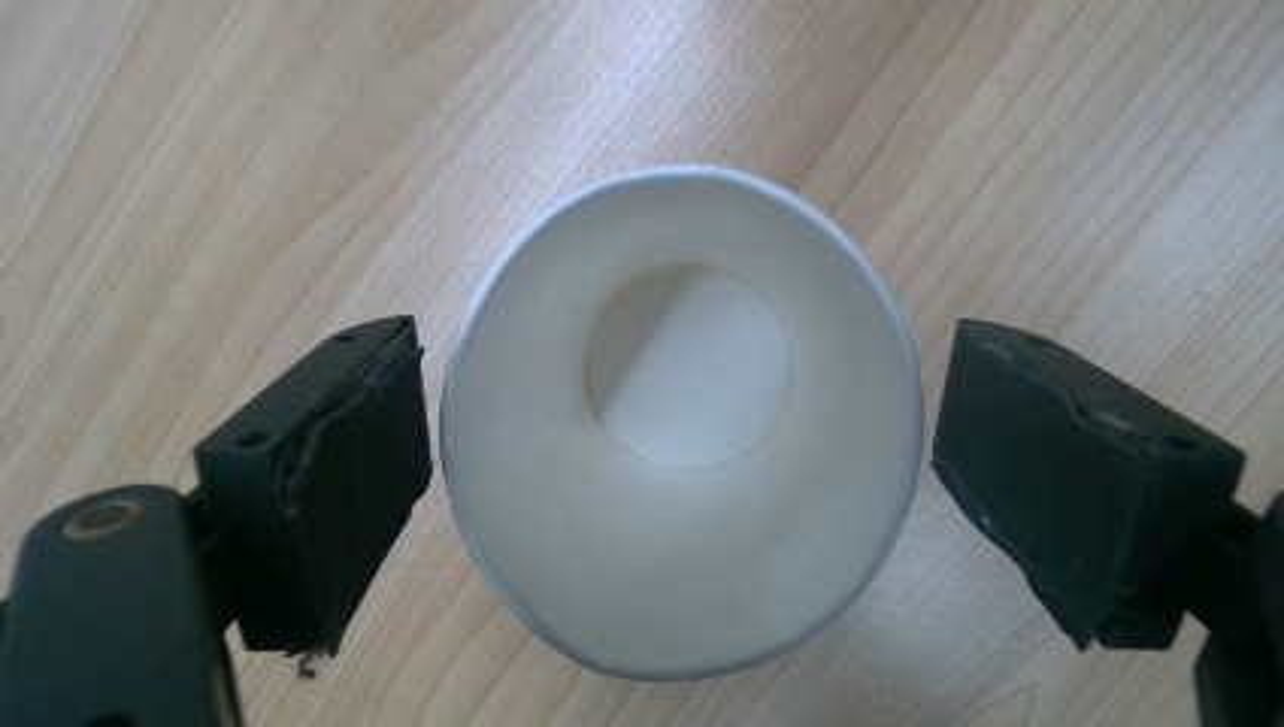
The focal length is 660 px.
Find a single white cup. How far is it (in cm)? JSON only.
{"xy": [682, 440], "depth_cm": 17.7}
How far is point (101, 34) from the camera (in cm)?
17.9
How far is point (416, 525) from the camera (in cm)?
18.8
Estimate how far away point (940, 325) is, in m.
0.166
